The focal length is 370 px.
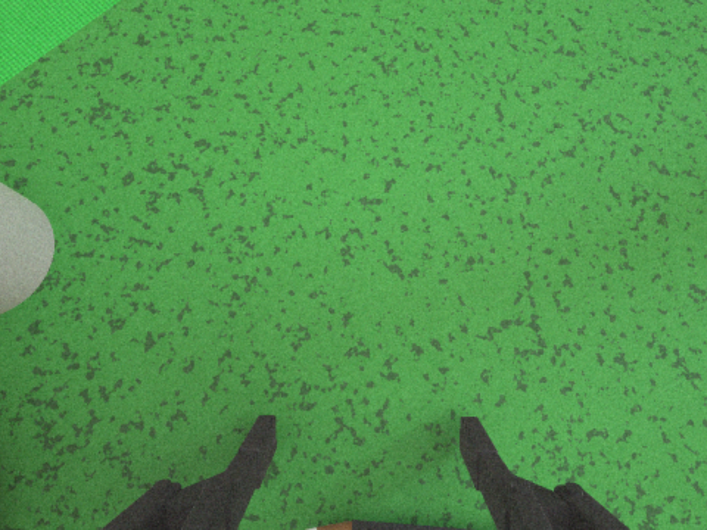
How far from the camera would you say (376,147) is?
0.179 meters

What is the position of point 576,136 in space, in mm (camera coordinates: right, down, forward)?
(112, -64, 180)

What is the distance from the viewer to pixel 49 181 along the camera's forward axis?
0.175 meters

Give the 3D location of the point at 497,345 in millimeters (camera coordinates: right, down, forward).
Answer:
(64, 35, 160)

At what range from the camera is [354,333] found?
161mm

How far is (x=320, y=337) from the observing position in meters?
0.161

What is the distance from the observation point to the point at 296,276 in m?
0.166

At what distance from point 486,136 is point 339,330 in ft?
0.388

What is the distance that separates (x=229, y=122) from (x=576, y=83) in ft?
0.580

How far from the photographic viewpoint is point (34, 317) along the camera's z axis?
0.533ft

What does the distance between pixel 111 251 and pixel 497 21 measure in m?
0.222

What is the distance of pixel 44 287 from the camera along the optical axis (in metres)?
0.165

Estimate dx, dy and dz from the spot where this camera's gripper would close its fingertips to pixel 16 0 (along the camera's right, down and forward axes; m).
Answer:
(-0.855, -0.737, 0.829)

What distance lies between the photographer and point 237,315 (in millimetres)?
163

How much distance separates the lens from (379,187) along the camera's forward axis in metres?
0.174

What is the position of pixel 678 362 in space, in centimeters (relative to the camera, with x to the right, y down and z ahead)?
(14.5, 4.4, 15.9)

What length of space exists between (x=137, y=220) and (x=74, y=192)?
0.032 m

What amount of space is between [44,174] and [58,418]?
0.108 m

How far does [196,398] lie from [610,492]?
0.175m
